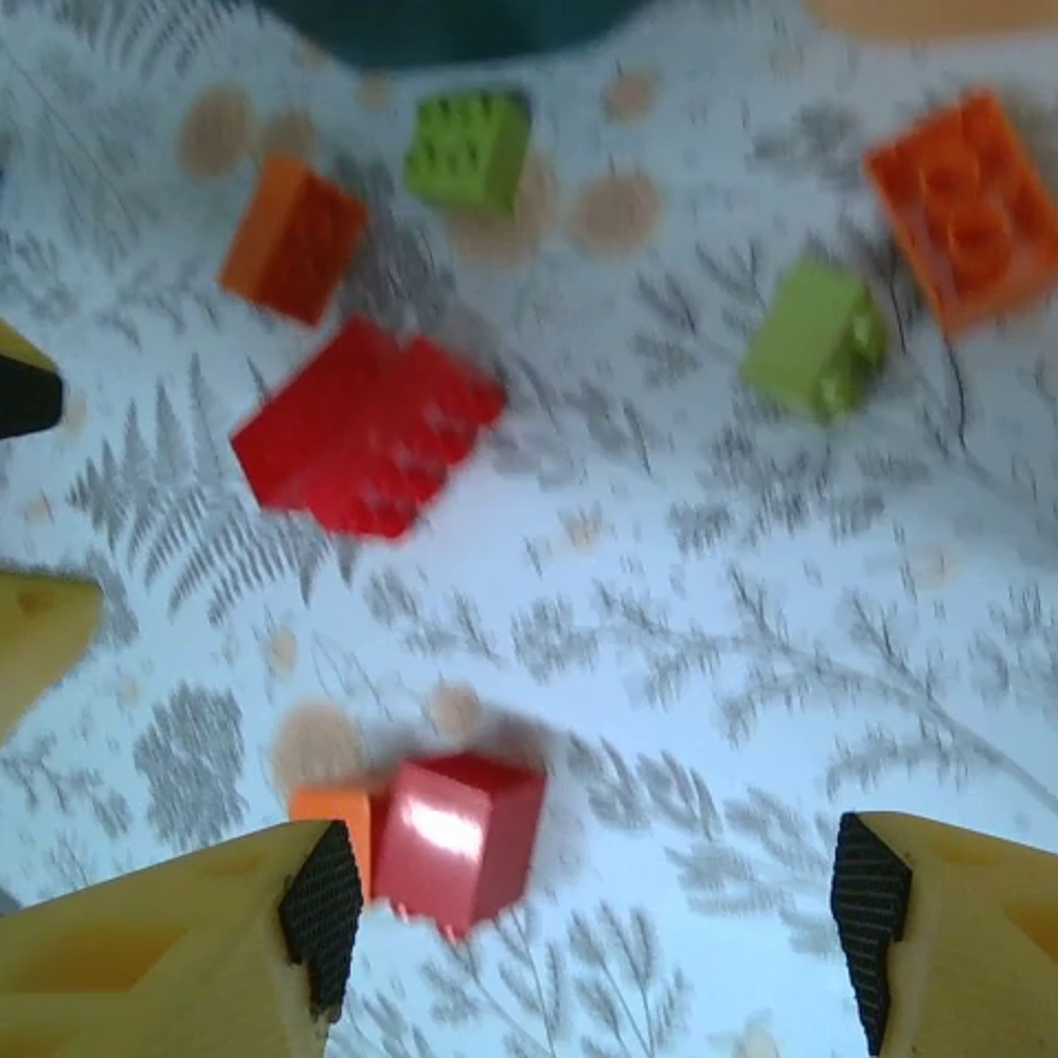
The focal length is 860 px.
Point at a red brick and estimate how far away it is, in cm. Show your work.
Position in the image: (452, 834)
Edge pixels: (438, 927), (479, 753)
Size in pixels = √((479 - 438)² + (927 - 753)²) = 179 px
True size ≈ 4.7 cm
Depth = focal length × true size / size in pixels = 860 × 4.7 / 179 = 22.6 cm
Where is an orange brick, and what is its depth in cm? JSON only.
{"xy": [364, 810], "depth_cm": 24.1}
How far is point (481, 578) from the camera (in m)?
0.270
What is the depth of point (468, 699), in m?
0.267
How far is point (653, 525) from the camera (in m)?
0.247
